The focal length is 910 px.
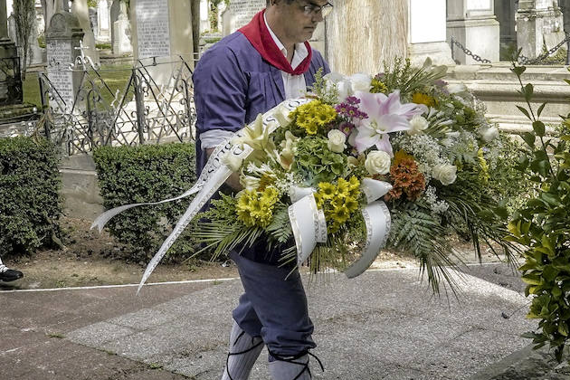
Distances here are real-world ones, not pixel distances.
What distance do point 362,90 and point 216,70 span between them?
64 cm

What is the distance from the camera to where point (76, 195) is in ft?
31.2

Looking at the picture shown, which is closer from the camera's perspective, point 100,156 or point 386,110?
point 386,110

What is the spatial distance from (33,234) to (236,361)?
4.07 metres

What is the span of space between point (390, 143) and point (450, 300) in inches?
131

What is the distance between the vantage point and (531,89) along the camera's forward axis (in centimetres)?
274

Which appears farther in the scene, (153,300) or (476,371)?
(153,300)

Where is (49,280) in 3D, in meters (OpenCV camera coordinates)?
(-1.95, 0.75, 7.40)

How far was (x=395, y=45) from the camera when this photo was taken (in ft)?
26.7

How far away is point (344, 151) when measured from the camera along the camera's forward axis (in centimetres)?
326

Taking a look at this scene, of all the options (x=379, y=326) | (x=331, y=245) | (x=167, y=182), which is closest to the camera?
(x=331, y=245)

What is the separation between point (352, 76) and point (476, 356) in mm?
2457

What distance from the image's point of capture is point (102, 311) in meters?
6.37

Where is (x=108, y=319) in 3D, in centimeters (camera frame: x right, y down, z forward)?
(-121, 89, 617)

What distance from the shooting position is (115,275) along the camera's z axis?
7457mm

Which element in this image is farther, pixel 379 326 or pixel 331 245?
pixel 379 326

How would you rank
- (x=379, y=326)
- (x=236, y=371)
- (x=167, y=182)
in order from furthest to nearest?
1. (x=167, y=182)
2. (x=379, y=326)
3. (x=236, y=371)

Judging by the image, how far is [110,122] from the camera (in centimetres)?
1039

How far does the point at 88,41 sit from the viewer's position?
29.6 metres

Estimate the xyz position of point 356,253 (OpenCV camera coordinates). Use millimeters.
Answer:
(324, 291, 4296)

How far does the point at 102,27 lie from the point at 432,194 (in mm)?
52735

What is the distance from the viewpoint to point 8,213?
778 cm

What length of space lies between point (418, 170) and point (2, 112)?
9964mm
